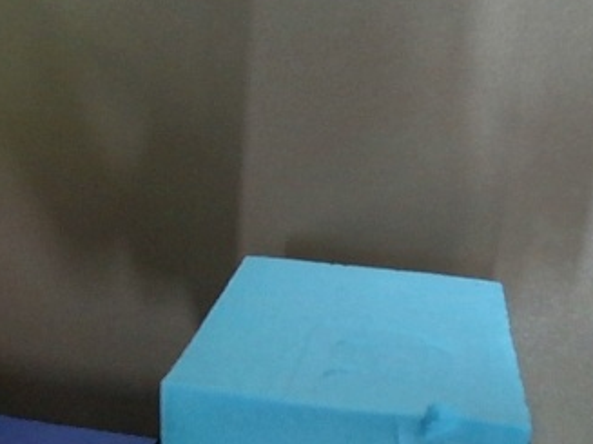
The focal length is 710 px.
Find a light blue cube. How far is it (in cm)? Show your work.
Location: (345, 414)
Endpoints: (164, 437), (530, 437)
Size in the image = 530 − 164 = 366 px
True size ≈ 6.0 cm
Distance = focal length × true size ÷ size in the image = 710 × 6.0 ÷ 366 = 11.6 cm
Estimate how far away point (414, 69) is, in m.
0.157
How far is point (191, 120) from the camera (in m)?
0.163
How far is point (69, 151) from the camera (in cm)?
16.7
